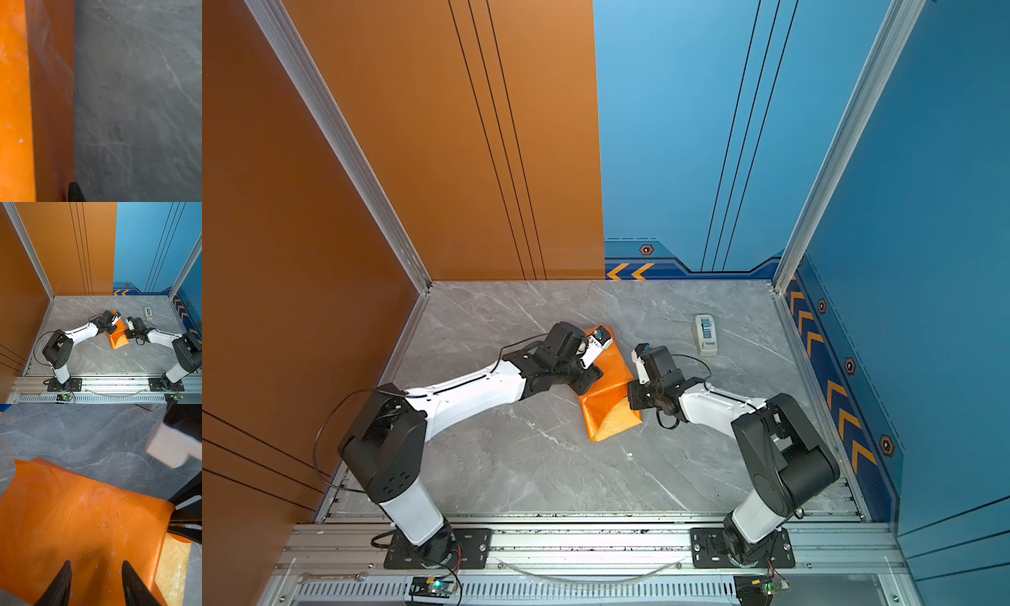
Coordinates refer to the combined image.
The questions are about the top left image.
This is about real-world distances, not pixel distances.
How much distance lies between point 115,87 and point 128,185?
2.33 inches

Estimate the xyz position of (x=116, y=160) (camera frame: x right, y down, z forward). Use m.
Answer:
(0.008, 0.036, 0.126)

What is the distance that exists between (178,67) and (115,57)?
0.127ft

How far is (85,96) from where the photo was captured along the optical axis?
131 mm

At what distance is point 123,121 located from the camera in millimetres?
128

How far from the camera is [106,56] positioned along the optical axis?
0.433ft

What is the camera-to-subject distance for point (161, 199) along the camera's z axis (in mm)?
123

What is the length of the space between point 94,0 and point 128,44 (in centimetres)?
4.2

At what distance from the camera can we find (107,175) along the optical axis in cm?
12.6

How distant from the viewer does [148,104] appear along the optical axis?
128 millimetres

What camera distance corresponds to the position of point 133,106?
5.05 inches

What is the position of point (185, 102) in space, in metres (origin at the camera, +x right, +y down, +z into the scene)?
(0.049, 0.000, 0.126)

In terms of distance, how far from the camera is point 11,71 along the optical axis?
5.5cm

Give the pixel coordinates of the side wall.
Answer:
(54, 72)

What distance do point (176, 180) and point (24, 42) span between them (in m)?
0.114
